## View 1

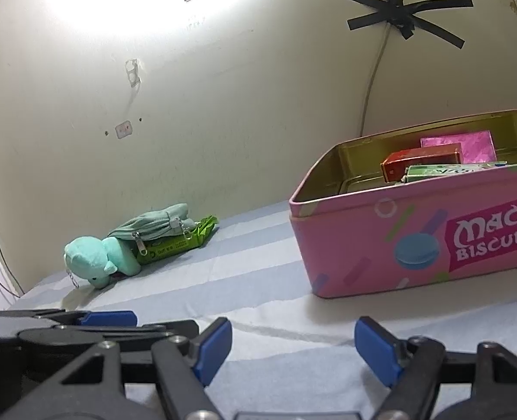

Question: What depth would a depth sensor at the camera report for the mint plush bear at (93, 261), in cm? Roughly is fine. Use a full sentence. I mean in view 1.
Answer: The distance from the camera to the mint plush bear at (93, 261) is 38 cm.

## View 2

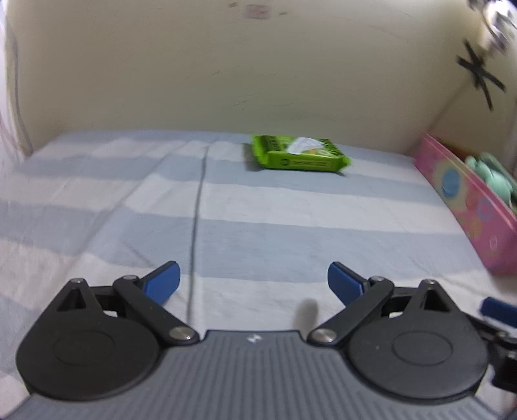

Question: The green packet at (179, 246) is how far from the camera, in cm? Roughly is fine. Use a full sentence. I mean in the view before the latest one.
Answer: The range from the camera to the green packet at (179, 246) is 44 cm.

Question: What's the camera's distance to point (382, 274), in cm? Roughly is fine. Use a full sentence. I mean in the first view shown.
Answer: Point (382, 274) has a depth from the camera of 19 cm.

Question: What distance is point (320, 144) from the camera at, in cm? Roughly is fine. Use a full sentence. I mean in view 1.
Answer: Point (320, 144) has a depth from the camera of 50 cm.

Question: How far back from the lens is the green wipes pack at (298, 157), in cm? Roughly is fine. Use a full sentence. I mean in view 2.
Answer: The green wipes pack at (298, 157) sits 29 cm from the camera.

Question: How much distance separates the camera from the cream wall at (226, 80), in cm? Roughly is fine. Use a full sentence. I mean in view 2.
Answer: Seen from the camera, the cream wall at (226, 80) lies at a depth of 35 cm.

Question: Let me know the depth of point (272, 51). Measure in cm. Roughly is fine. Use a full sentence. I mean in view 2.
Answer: The z-distance from the camera to point (272, 51) is 32 cm.

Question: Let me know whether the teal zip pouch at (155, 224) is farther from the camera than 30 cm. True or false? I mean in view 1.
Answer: True.

